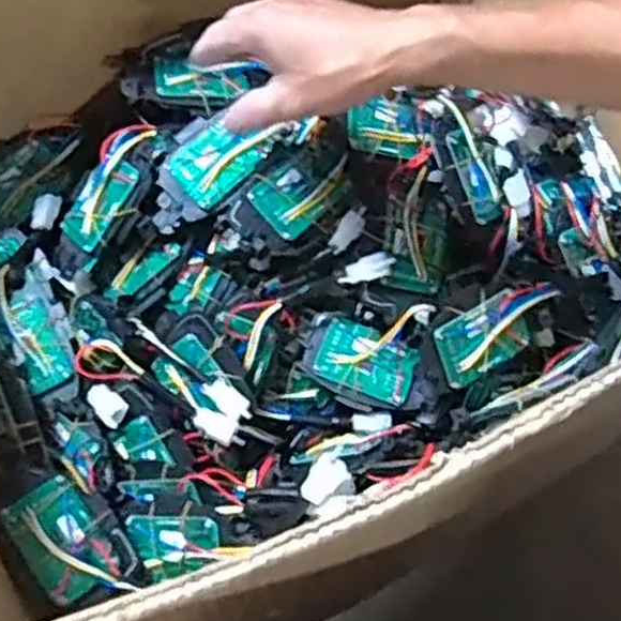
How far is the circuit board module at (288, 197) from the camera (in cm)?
64.6
